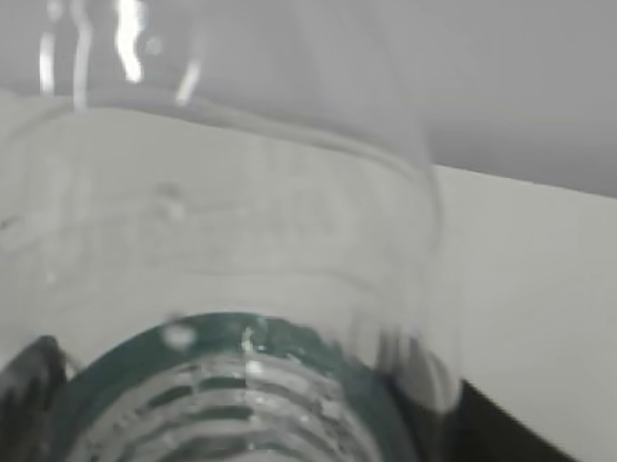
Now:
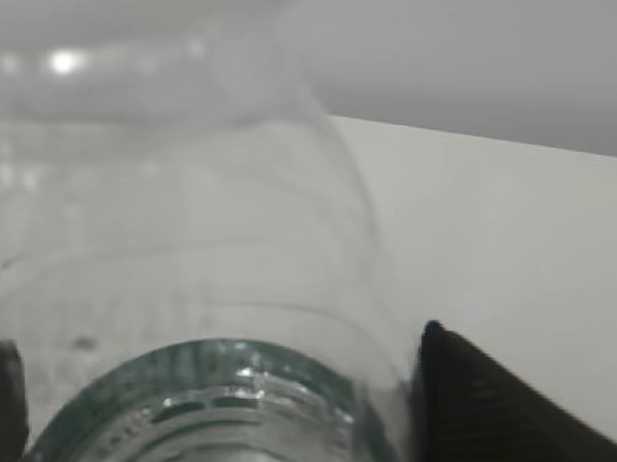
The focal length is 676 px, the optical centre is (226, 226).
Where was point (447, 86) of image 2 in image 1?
[443, 120]
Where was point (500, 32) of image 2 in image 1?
[494, 72]
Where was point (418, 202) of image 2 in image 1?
[415, 240]
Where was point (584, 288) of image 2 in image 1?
[573, 333]
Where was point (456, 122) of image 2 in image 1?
[450, 153]
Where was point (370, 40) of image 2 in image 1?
[368, 74]
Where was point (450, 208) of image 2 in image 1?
[445, 248]
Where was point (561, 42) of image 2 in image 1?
[553, 83]
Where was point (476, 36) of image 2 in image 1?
[472, 74]
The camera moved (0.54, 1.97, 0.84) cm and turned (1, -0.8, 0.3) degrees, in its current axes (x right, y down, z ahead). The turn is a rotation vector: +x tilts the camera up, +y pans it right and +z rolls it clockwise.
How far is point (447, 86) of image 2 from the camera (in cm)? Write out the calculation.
Same point in image 1: (443, 120)
Lens distortion: small
Without the rotation = (443, 120) rotated by (-1, 0.8, -0.3) degrees = (452, 130)
Parallax in y = 130 − 86 = 44 px
Pixels from centre = 130 − 226 = -96 px
Depth = (focal length × move down − pixels from centre × move ahead) / parallax = (676 × 1.97 − (-96) × 0.84) / 44 = (1331.72 − (-80.64)) / 44 = 1412.36 / 44 = 32.1 cm
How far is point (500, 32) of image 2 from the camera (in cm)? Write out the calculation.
Same point in image 1: (494, 72)
Lens distortion: small
Without the rotation = (494, 72) rotated by (-1, 0.8, -0.3) degrees = (503, 82)
Parallax in y = 82 − 32 = 50 px
Pixels from centre = 82 − 226 = -144 px
Depth = (focal length × move down − pixels from centre × move ahead) / parallax = (676 × 1.97 − (-144) × 0.84) / 50 = (1331.72 − (-120.96)) / 50 = 1452.68 / 50 = 29.1 cm
